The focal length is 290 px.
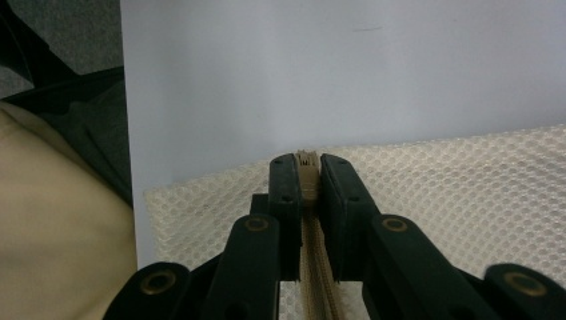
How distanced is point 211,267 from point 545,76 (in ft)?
0.534

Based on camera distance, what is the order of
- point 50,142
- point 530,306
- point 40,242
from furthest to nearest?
1. point 50,142
2. point 40,242
3. point 530,306

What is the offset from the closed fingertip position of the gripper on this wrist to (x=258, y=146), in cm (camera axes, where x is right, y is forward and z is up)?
(-2.0, 1.8, 1.3)

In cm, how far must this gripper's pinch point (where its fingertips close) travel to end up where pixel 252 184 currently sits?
2.1

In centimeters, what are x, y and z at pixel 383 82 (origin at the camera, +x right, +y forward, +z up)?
(4.6, 13.3, 3.6)

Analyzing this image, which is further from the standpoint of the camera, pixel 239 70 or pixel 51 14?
pixel 51 14

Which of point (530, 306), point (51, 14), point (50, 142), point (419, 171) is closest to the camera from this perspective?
point (530, 306)

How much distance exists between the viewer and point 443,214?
121 mm

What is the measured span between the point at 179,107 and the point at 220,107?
19 mm

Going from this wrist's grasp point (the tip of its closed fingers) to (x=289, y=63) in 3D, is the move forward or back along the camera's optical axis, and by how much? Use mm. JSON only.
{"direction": "forward", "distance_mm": 24}

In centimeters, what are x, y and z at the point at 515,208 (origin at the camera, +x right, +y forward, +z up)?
(9.5, 11.7, -2.0)

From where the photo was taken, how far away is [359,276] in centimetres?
7.4

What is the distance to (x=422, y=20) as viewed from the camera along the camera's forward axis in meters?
0.137

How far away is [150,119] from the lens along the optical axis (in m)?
0.134

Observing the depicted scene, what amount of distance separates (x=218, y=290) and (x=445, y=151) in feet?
0.376

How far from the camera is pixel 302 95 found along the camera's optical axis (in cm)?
13.3

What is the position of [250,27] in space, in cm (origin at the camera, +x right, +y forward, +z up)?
(-1.5, 13.9, 6.4)

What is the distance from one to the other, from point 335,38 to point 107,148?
189 millimetres

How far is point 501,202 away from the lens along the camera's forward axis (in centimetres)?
11.9

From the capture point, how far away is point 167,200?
0.126 meters

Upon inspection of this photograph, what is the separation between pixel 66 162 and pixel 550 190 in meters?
0.265

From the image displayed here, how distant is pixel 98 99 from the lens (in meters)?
0.256

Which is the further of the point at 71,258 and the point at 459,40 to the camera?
the point at 71,258

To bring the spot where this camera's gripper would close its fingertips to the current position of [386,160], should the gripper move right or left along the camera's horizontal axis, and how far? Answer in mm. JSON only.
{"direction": "right", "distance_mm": 37}

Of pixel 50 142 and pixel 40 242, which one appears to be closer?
pixel 40 242

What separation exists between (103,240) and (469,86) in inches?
8.99

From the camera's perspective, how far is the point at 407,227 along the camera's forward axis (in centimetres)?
6.6
